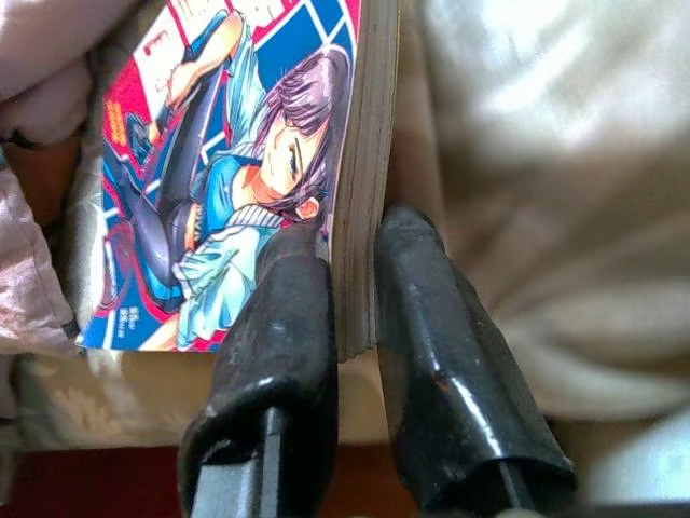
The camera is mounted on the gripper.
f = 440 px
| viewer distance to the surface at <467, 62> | 11.7cm. |
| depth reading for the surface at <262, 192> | 13.4cm. |
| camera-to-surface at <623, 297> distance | 11.0cm. |
